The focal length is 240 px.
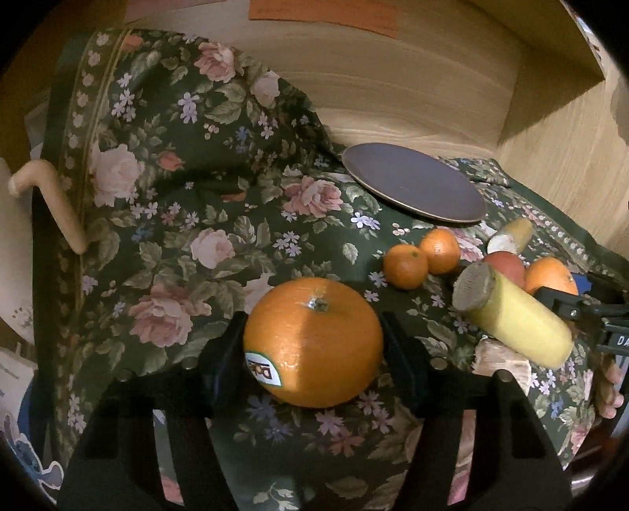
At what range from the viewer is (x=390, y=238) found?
8.16 inches

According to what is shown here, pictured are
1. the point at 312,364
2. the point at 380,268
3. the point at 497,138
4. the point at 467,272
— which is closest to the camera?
the point at 312,364

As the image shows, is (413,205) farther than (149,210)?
Yes

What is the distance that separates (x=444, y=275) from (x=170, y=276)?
0.695 ft

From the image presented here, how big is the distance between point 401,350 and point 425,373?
15 millimetres

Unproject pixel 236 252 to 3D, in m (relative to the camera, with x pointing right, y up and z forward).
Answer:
(-0.059, 0.001, 0.177)

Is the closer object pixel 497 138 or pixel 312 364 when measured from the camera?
pixel 312 364

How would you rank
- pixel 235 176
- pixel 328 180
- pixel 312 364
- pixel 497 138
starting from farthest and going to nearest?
pixel 497 138 > pixel 328 180 > pixel 235 176 > pixel 312 364

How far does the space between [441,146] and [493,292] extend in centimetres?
38.5

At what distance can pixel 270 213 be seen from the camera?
8.30 inches

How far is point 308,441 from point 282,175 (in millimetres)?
255

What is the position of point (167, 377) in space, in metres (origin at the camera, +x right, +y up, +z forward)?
(-0.048, -0.040, 0.060)

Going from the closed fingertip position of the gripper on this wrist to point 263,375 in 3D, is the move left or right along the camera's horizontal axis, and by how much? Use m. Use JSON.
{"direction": "left", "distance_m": 0.019}

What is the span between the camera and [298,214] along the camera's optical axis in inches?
8.45

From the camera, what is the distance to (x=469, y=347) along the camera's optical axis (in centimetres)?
12.9

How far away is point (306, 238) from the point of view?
19.3 centimetres

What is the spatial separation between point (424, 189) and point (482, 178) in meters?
0.19

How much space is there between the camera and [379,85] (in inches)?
11.40

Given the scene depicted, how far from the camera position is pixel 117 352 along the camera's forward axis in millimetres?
97

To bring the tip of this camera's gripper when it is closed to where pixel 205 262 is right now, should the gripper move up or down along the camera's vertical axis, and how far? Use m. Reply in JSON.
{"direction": "up", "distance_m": 0.028}

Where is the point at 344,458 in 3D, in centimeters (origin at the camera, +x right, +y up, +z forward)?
(1.4, -9.2, 7.8)

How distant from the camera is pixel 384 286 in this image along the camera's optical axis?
0.17m

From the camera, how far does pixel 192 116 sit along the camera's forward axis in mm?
168

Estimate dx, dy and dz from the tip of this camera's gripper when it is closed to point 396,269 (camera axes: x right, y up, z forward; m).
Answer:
(0.056, 0.024, 0.026)

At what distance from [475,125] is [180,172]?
1.676 ft

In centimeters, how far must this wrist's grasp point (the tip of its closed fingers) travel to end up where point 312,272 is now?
4.3

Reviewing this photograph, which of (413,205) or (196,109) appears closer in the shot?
(196,109)
